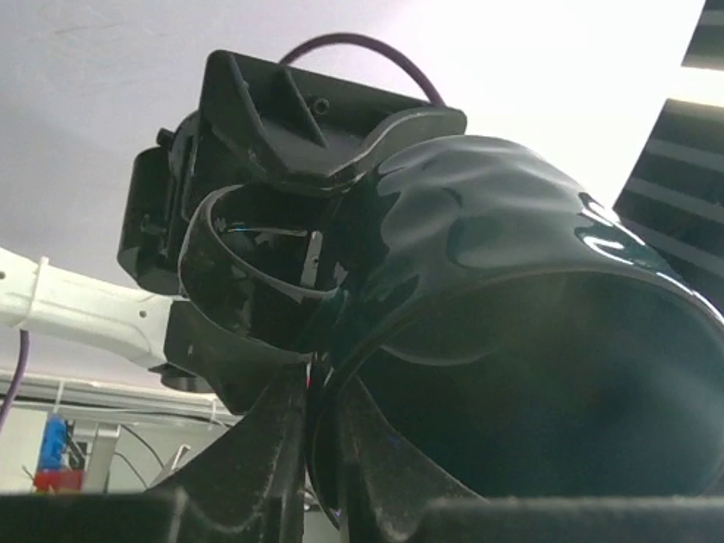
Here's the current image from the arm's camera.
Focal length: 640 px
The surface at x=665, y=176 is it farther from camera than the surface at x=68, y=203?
Yes.
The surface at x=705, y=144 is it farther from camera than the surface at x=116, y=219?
Yes.
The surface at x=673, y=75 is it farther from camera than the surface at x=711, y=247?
No.
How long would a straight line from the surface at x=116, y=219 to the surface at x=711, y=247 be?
1.89 m.
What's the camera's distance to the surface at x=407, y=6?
0.78 m.
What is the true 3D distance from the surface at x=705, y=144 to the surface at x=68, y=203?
2.03 m.
